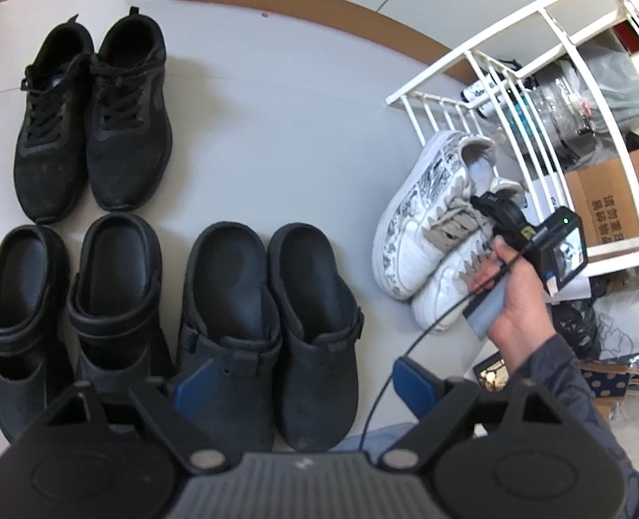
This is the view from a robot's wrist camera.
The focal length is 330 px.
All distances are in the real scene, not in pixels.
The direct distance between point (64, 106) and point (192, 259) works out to 25.1cm.
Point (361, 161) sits 54.5cm from the camera.
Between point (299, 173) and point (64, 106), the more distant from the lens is point (299, 173).
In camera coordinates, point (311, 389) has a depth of 35.7cm.
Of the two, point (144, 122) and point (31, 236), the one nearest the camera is point (31, 236).
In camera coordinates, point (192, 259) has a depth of 35.8cm.
